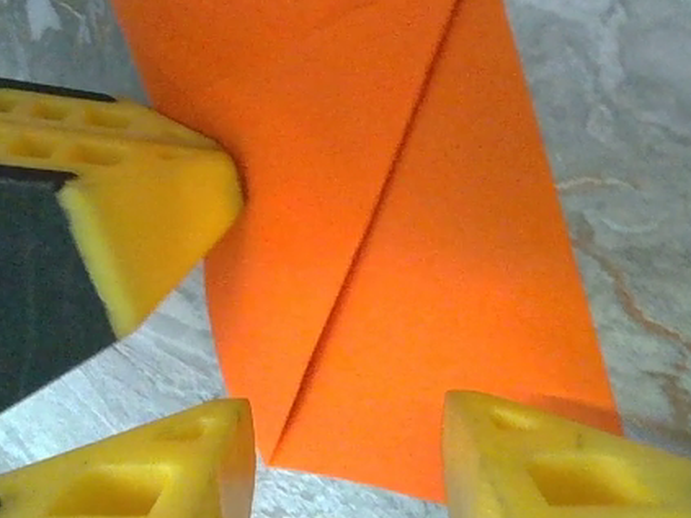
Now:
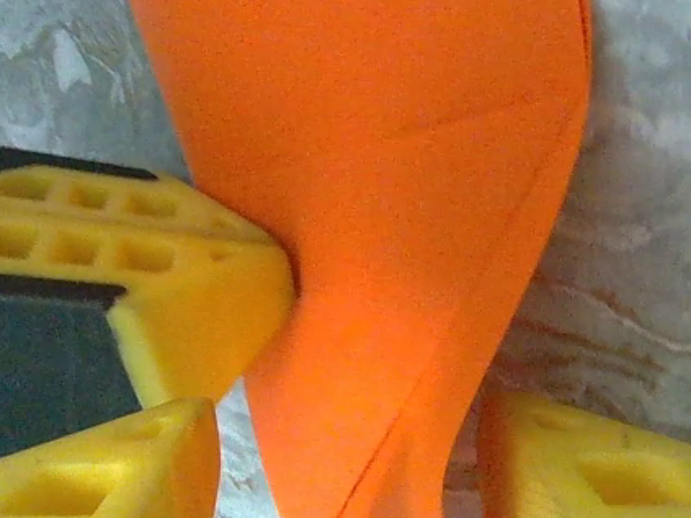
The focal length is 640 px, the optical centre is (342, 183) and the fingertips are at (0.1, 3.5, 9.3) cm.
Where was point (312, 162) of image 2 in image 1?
[252, 69]
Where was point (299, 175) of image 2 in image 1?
[241, 84]
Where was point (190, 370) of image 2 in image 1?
[141, 256]
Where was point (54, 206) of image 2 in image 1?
[17, 117]
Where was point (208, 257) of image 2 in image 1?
[156, 157]
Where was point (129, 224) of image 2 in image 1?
[85, 131]
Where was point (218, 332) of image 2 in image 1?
[167, 222]
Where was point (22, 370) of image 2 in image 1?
out of view
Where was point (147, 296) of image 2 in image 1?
[97, 182]
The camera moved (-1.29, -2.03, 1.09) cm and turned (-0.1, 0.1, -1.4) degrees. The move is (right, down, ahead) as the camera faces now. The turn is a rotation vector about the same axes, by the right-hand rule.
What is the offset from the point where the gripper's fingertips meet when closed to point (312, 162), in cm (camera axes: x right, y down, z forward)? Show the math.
Same point in image 1: (252, 69)
Lens distortion: small
Without the rotation = (252, 69) rotated by (0.1, -0.1, 1.4) degrees = (254, 66)
Disparity in y = 66 − 162 = -96 px
Pixels from centre = 66 − 183 = -117 px
Depth = (focal length × move down − pixels from centre × move ahead) / disparity = (640 × (-2.03) − (-117) × 1.09) / (-96) = (-1299.2 − (-127.53)) / (-96) = -1171.67 / (-96) = 12.2 cm
Right of the camera = (x − centre x) × depth / focal length = (312 − 342) × 12.2 / 640 = -0.6 cm
Down from the camera = (y − centre y) × depth / focal length = (162 − 183) × 12.2 / 640 = -0.4 cm
Offset = (right, down, depth) − fingertips = (-0.6, -0.4, 12.2) − (0.1, 3.5, 9.3) = (-0.7, -3.9, 2.9) cm
Would closing now pinch that exact spot? no
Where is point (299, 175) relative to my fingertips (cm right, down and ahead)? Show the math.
Same point in image 1: (241, 84)
Lens distortion: small
Without the rotation = (241, 84) rotated by (0.1, -0.1, 1.4) degrees = (242, 80)
Disparity in y = 80 − 175 = -95 px
Pixels from centre = 80 − 183 = -103 px
Depth = (focal length × move down − pixels from centre × move ahead) / disparity = (640 × (-2.03) − (-103) × 1.09) / (-95) = (-1299.2 − (-112.27)) / (-95) = -1186.93 / (-95) = 12.5 cm
Right of the camera = (x − centre x) × depth / focal length = (299 − 342) × 12.5 / 640 = -0.8 cm
Down from the camera = (y − centre y) × depth / focal length = (175 − 183) × 12.5 / 640 = -0.2 cm
Offset = (right, down, depth) − fingertips = (-0.8, -0.2, 12.5) − (0.1, 3.5, 9.3) = (-0.9, -3.7, 3.2) cm
Would closing now pinch that exact spot? no
